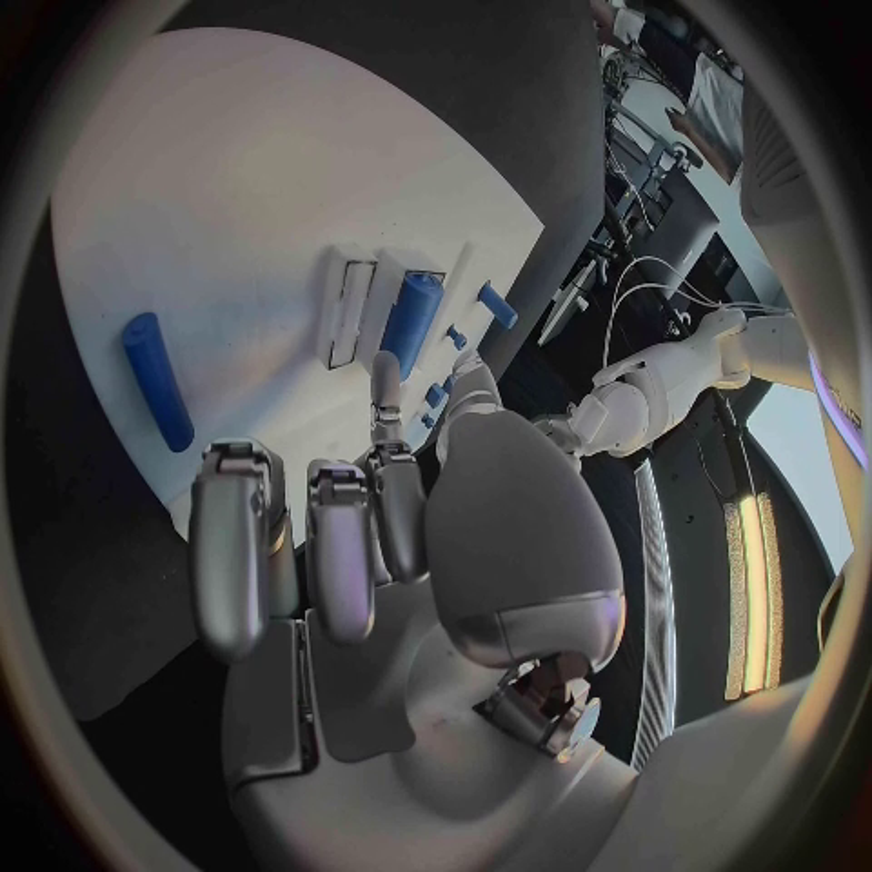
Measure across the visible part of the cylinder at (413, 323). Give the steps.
True size ≈ 2.4 cm
Edge pixels: (391, 314), (428, 329)
Size in the image = √((428 - 391)² + (329 - 314)²) = 40 px
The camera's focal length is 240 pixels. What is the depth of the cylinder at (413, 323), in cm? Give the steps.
Distance = focal length × true size / size in the image = 240 × 2.4 / 40 = 14.4 cm
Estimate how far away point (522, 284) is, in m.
0.334
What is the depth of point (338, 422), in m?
0.202
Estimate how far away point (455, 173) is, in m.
0.113
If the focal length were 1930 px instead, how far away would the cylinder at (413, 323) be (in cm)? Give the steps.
Distance = focal length × true size / size in the image = 1930 × 2.4 / 40 = 115.8 cm
